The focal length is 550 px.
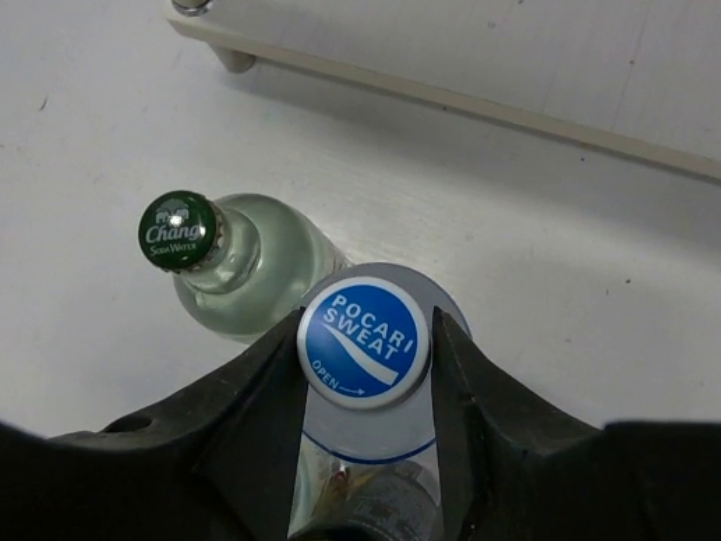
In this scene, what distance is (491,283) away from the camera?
1.048 ft

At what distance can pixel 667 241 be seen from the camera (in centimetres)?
30.4

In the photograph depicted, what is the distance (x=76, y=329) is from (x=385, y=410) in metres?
0.30

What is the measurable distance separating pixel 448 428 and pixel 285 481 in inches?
1.50

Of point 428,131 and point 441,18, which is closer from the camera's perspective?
point 441,18

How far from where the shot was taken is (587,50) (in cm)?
26.9

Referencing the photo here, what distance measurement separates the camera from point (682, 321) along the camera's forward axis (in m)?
0.29

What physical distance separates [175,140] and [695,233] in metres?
0.34

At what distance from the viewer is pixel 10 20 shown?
1.415 feet

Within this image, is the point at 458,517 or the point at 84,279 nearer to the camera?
the point at 458,517

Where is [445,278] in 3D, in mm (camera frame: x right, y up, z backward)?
(51, -4, -325)

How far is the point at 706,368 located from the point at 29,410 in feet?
1.34

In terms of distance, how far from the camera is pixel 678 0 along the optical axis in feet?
0.87

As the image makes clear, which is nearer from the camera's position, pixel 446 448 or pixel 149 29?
pixel 446 448

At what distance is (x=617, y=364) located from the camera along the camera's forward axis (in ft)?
0.98

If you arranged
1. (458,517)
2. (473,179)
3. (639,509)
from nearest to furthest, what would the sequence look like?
(639,509) < (458,517) < (473,179)

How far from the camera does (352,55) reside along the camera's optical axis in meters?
0.29

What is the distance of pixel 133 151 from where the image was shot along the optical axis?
38.5 centimetres

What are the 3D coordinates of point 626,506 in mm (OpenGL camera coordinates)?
(16, -14, -32)

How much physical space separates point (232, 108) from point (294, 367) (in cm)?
29.5

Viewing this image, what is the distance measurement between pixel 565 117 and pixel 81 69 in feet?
1.14

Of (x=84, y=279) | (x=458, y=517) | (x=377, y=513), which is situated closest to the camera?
(x=458, y=517)

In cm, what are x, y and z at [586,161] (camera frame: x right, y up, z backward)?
(13.6, 6.6, -32.2)
